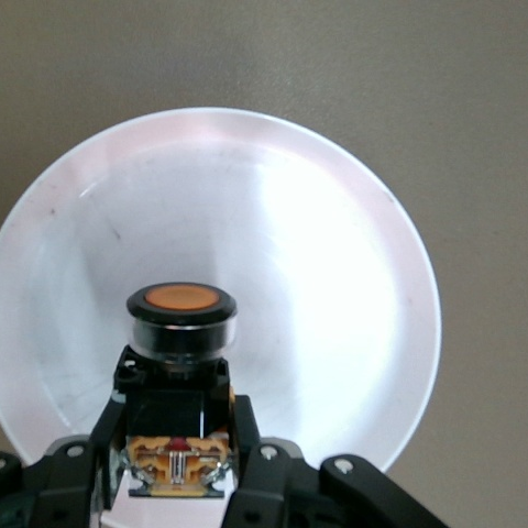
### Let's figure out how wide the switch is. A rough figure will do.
~4 cm

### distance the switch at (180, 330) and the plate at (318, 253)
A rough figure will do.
~7 cm

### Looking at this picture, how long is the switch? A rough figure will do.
~7 cm

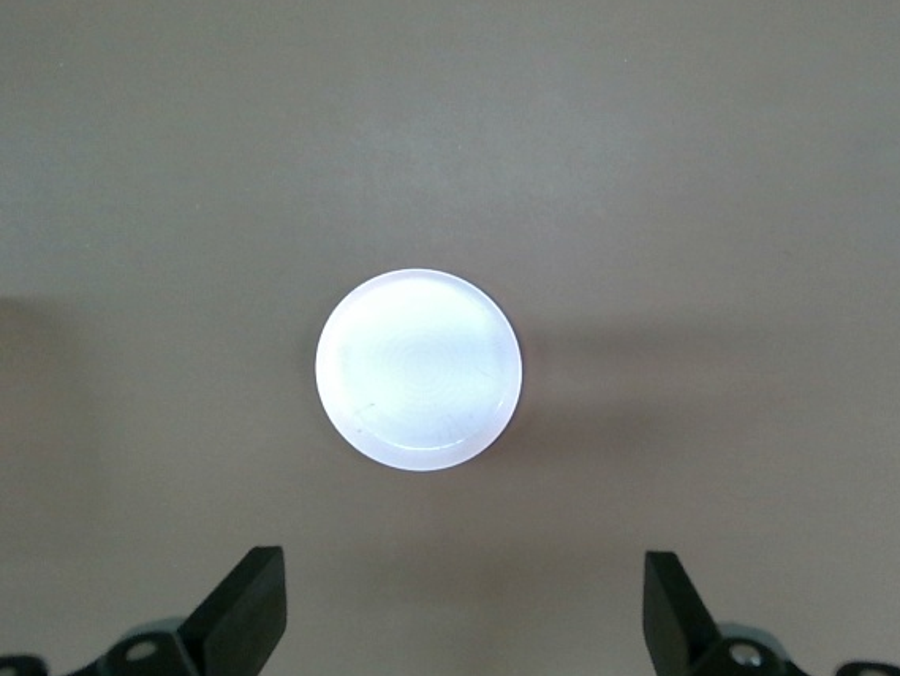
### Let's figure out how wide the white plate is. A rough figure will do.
~19 cm

